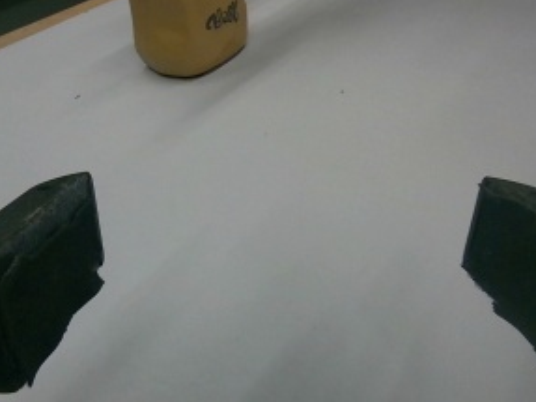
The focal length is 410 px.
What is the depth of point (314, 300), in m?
0.152
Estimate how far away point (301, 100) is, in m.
0.251
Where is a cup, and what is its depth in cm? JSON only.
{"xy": [187, 28], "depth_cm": 25.9}
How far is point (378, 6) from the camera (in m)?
0.343
